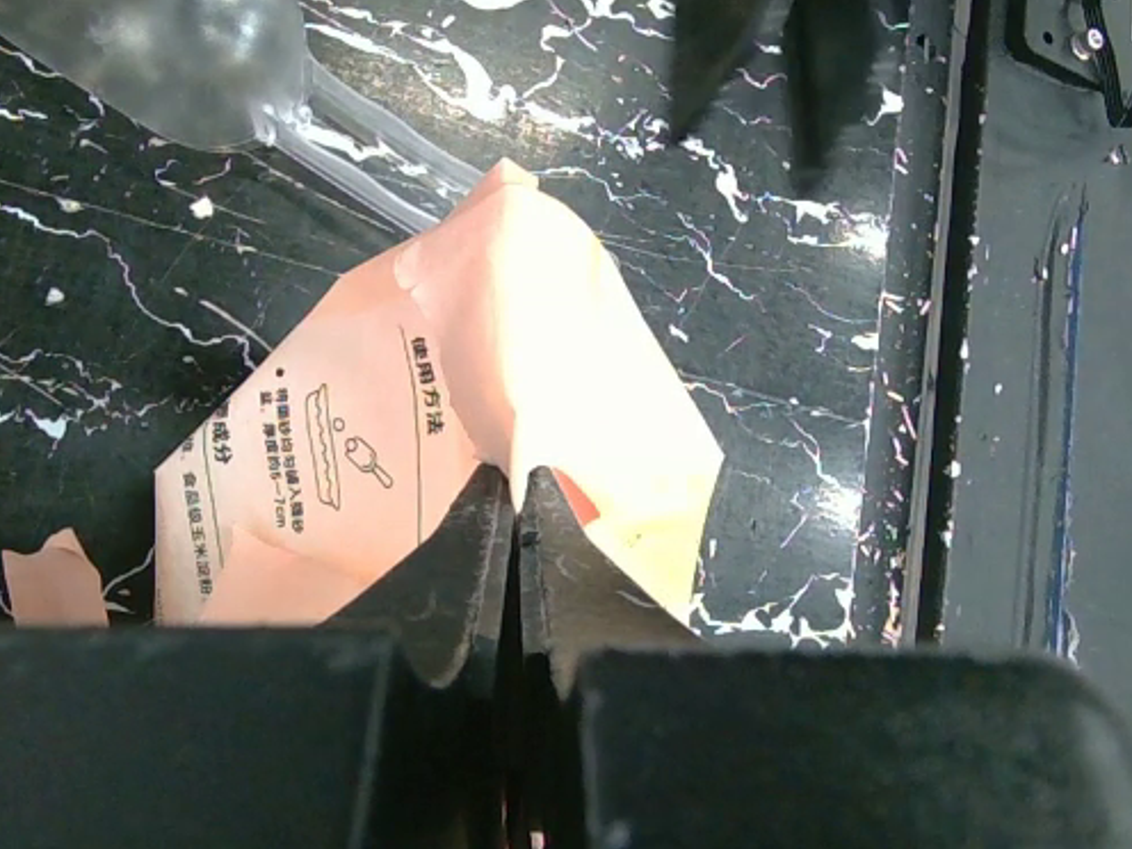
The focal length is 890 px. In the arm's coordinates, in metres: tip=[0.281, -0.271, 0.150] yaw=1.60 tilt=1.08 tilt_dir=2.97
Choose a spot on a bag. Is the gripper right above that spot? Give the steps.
Bag: at (523, 318)
Where the gripper would land: (365, 509)
Error right in the image ~ -0.005 m (measured parallel to the ground, though from here the point appears right of the landing spot)
Error up in the image ~ 0.024 m
Image right, in the arm's axes = (cos(yaw), sin(yaw)) = (cos(1.60), sin(1.60)) = (-0.029, 1.000)
Image up, in the arm's axes = (-sin(yaw), cos(yaw)) = (-1.000, -0.029)
Move = error right * image right + error up * image up = -0.005 * (-0.029, 1.000) + 0.024 * (-1.000, -0.029) = (-0.024, -0.006) m
New position = tip + move = (0.281, -0.271) + (-0.024, -0.006) = (0.257, -0.277) m
Distance to move = sqrt((-0.024)**2 + (-0.006)**2) = 0.025 m
Lined up (within 0.02 m)? 0.025 >= 0.02, so no
